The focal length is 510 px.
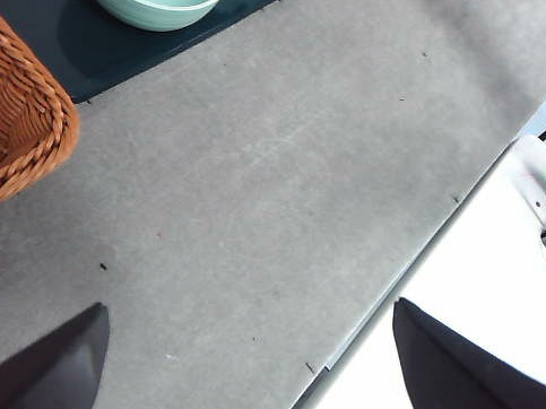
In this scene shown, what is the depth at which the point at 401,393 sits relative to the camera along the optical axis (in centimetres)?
39.0

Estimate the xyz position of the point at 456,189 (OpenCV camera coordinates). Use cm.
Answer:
(17.1, -1.4, 48.8)

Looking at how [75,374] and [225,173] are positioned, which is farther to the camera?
[225,173]

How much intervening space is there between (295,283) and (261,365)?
0.07m

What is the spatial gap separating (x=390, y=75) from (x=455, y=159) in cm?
10.3

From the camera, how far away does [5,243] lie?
0.31 metres

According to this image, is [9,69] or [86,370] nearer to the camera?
[86,370]

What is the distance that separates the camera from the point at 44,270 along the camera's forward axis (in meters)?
0.32

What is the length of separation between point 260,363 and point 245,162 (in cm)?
15.1

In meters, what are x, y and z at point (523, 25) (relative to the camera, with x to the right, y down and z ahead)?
(0.303, -0.217, 0.632)

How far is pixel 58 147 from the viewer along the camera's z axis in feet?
0.93

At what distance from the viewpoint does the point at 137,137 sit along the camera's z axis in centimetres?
37.4

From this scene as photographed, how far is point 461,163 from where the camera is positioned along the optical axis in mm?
504

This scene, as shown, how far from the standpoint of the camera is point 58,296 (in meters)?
0.32

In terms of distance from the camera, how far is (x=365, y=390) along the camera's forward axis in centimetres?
37.9

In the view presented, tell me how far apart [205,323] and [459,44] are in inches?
16.55

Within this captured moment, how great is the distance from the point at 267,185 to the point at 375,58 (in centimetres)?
19.6

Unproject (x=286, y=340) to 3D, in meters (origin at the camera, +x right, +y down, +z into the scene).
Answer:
(0.009, 0.097, 0.367)

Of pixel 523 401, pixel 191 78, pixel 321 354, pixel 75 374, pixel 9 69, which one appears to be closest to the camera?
pixel 523 401

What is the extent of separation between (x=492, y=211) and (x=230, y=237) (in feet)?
0.88

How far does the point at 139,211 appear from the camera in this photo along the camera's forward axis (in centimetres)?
35.5

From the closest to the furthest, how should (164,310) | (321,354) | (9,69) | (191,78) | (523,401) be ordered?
(523,401), (9,69), (164,310), (321,354), (191,78)
